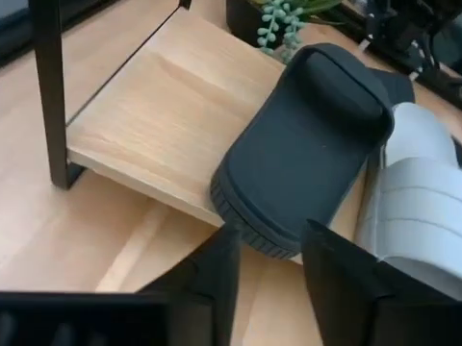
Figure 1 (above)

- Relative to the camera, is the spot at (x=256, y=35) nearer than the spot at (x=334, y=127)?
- No.
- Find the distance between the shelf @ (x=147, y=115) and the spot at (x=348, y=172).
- 147 mm.
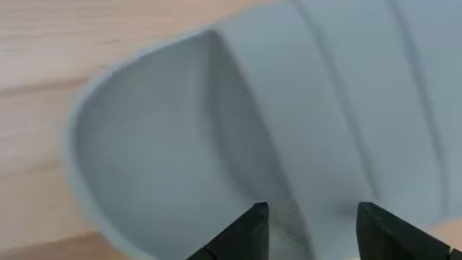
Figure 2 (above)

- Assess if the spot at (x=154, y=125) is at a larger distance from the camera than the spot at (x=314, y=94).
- Yes.
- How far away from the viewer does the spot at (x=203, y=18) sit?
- 151 mm.
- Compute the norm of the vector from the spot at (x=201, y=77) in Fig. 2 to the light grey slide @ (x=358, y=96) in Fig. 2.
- 58 mm.
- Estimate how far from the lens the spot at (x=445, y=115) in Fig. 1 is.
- 542 mm.
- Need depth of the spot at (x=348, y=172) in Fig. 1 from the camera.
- 220 mm.
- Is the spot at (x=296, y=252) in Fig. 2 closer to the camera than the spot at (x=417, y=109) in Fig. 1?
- Yes.
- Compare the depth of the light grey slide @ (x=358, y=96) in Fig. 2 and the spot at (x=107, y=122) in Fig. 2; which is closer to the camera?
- The light grey slide @ (x=358, y=96) in Fig. 2.
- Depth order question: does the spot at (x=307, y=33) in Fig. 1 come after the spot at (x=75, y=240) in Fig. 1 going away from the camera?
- Yes.
